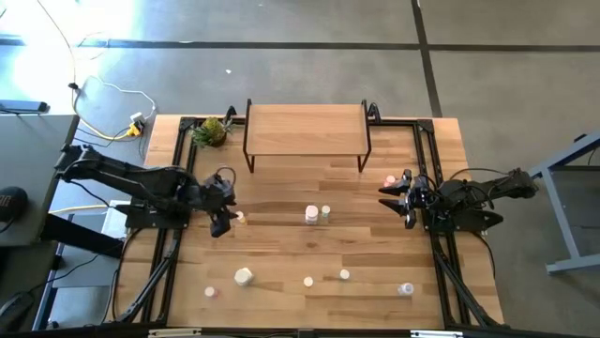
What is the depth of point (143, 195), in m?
0.869
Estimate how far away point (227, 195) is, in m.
0.823
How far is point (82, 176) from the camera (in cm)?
72.5
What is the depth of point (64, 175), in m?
0.715
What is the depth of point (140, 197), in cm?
86.2
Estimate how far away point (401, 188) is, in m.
0.884
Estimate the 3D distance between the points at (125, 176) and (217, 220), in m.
0.256
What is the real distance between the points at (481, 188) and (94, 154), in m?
1.025
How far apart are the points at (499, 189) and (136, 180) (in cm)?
97.9
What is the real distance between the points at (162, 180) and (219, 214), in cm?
20.1
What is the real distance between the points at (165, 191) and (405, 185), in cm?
65.4
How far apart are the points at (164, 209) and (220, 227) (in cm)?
21.0
